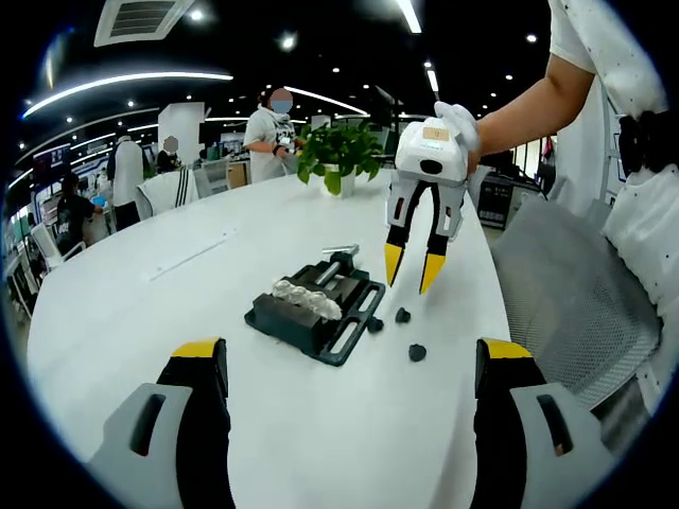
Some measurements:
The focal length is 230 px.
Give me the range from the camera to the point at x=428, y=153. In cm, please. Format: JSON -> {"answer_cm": 18.1}
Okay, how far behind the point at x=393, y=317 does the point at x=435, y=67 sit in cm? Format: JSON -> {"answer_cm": 262.8}
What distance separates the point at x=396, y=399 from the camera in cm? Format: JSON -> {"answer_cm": 16.5}
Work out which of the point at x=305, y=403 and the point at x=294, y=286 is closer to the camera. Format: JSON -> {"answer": "point at x=305, y=403"}
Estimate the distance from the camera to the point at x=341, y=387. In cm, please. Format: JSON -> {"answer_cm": 17.8}
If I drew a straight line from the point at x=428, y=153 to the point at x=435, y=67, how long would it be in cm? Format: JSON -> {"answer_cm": 448.2}
